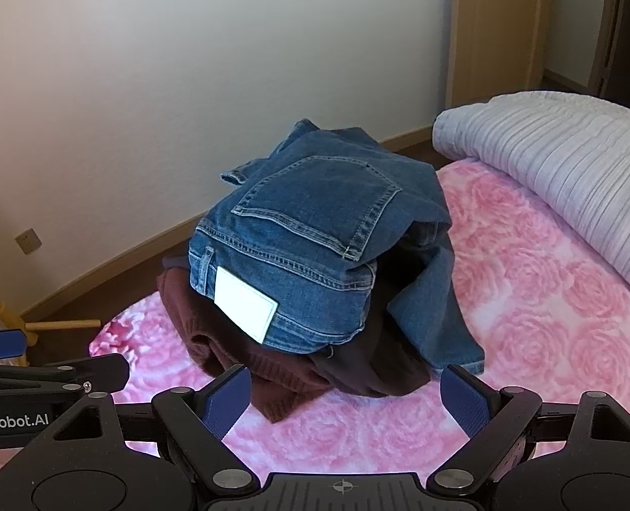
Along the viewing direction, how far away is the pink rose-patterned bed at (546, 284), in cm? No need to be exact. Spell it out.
forty-six centimetres
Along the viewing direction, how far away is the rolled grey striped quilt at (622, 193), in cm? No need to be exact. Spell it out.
forty-four centimetres
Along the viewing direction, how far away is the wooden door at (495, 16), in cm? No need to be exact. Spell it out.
one hundred twenty-two centimetres
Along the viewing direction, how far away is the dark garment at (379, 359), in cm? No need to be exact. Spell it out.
thirty-eight centimetres
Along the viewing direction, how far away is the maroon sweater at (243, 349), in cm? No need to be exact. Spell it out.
forty-two centimetres
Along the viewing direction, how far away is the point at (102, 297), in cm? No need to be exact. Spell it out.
one hundred twenty-four centimetres
